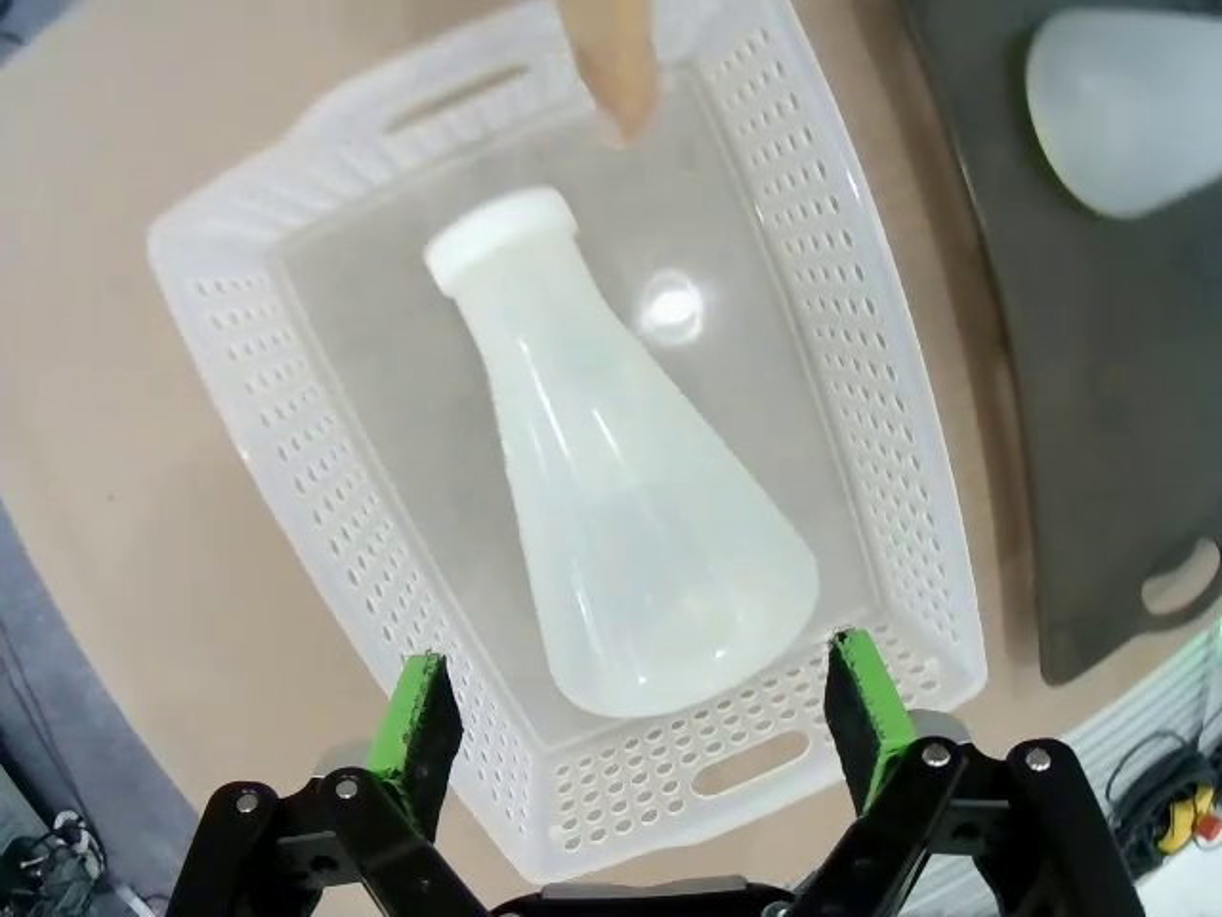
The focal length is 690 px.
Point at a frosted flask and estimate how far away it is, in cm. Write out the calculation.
Pixel: (673, 581)
Edge pixels: (426, 251), (730, 684)
Size in pixels = √((730 - 426)² + (684 - 251)²) = 529 px
Actual size ≈ 17.1 cm
Distance from the camera = focal length × actual size / size in pixels = 690 × 17.1 / 529 = 22.3 cm
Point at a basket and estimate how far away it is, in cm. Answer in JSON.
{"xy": [340, 371], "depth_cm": 25.8}
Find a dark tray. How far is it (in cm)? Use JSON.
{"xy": [1114, 304], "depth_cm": 29.1}
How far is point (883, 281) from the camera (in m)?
0.201
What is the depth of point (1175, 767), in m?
0.644
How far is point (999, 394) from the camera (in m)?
0.298
